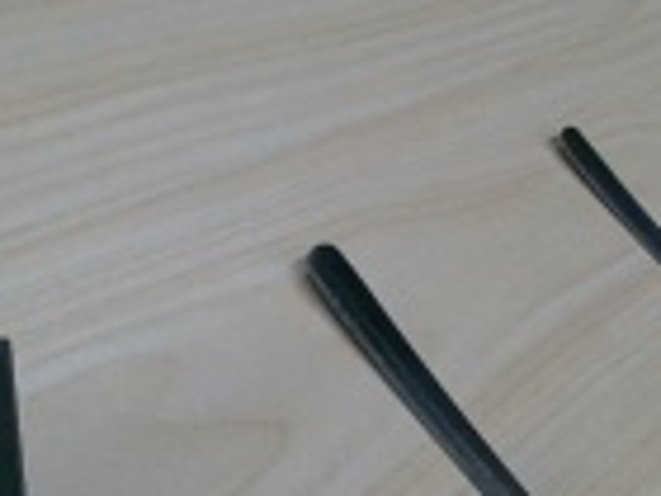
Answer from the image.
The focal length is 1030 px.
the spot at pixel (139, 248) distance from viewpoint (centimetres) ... 19.5
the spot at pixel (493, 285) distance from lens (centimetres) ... 22.2
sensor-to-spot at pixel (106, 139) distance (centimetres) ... 21.0
